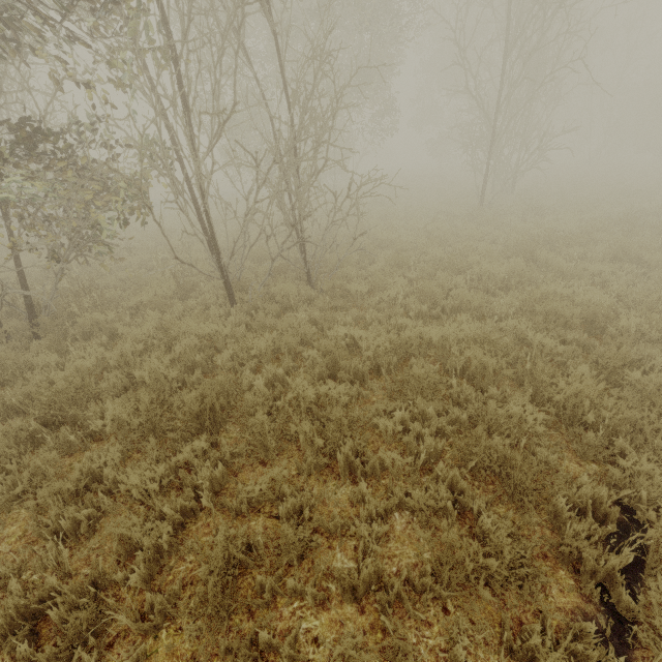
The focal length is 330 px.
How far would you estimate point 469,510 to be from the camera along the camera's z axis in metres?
3.28

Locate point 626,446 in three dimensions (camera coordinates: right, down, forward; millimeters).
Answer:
(3097, 1209, 3471)

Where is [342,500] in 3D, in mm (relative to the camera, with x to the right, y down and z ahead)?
(124, 1768, 3461)

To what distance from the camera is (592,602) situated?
2586 mm

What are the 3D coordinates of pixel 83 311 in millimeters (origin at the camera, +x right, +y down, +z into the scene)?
(-5260, -406, 7027)

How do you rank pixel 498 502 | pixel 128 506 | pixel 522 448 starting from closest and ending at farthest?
pixel 498 502 < pixel 128 506 < pixel 522 448

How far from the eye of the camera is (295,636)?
7.91ft

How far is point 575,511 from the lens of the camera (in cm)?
285

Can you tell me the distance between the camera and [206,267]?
30.5 ft

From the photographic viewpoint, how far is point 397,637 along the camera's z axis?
2.47 metres

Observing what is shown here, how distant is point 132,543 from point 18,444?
101 inches

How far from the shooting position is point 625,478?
10.7 ft

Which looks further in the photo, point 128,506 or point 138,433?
point 138,433

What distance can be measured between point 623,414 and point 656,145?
112 ft

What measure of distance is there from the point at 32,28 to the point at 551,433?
9010mm

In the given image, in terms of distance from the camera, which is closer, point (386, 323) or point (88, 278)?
point (386, 323)

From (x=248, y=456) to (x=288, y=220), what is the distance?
4.37 metres

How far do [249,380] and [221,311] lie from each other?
8.60ft

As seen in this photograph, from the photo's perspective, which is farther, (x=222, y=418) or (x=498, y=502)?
(x=222, y=418)

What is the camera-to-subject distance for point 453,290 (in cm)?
706

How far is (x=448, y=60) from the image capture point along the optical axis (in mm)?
27969

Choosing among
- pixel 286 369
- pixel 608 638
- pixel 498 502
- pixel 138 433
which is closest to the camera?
pixel 608 638
